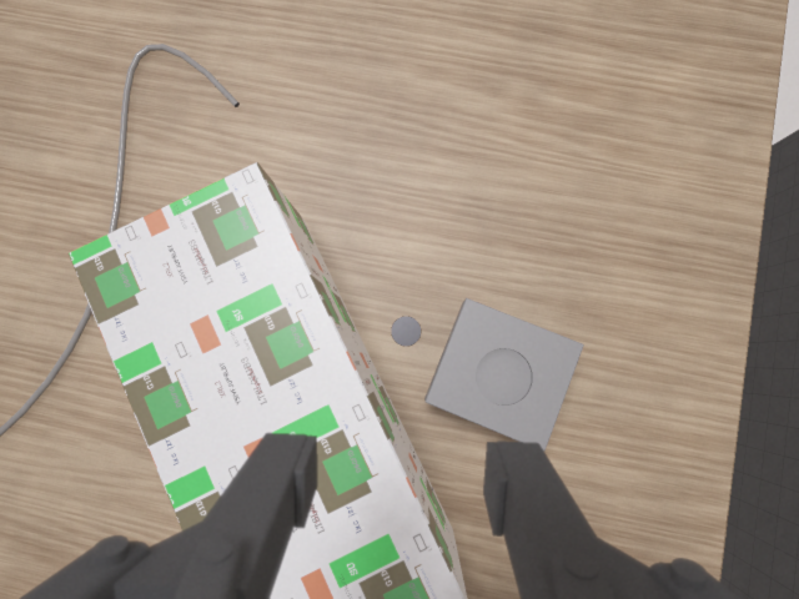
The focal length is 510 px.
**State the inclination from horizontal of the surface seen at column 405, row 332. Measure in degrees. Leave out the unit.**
0

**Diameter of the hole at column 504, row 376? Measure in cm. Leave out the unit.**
3

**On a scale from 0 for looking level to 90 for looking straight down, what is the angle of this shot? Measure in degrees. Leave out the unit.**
83

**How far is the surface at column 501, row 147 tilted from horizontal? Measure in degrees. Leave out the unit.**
0

